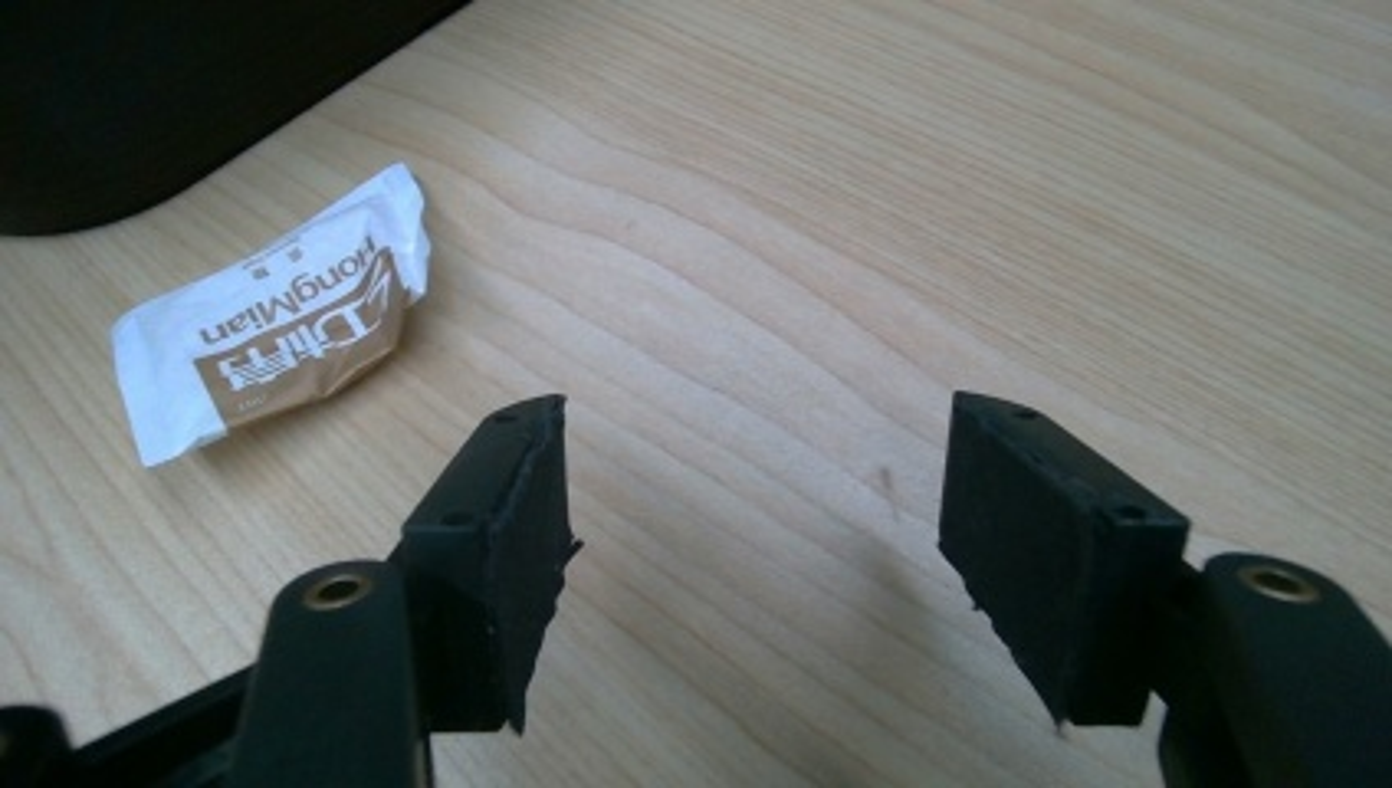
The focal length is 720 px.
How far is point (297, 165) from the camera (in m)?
0.169
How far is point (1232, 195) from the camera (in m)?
0.155
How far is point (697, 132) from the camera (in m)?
0.169
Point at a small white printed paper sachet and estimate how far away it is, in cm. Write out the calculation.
Position in the image: (247, 343)
Edge pixels: (128, 408), (428, 244)
Apparent span = √((428 − 128)² + (408 − 244)²) = 342 px
True span ≈ 6.3 cm
Distance from the camera = focal length × true span / apparent span = 720 × 6.3 / 342 = 13.3 cm
